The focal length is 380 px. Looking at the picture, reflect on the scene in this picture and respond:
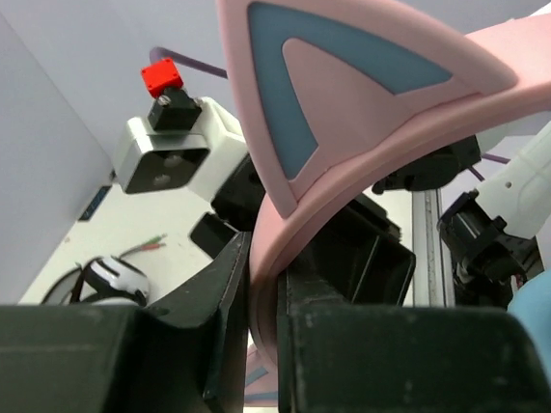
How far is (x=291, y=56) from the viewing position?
0.068 metres

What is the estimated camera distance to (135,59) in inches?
27.64

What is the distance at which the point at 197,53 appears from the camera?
665 millimetres

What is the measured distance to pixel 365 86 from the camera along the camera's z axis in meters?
0.071

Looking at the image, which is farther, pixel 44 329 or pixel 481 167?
pixel 481 167

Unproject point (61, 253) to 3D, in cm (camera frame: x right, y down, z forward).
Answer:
(-43.6, 9.5, 77.3)

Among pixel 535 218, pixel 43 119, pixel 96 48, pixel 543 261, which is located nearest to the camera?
pixel 535 218

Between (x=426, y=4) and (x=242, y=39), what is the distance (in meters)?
0.574

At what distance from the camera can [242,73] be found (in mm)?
70

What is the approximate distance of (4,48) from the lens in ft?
2.266

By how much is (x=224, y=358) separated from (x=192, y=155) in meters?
0.160

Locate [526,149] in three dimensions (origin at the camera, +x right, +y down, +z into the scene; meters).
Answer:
(0.255, -0.058, 0.376)

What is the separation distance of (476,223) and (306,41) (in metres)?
0.405

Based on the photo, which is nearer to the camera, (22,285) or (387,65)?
(387,65)

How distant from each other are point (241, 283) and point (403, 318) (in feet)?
0.221

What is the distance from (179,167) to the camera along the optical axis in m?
0.213

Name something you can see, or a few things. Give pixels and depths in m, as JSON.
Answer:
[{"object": "headband", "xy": [366, 93], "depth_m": 0.072}]

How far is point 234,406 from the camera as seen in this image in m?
0.080
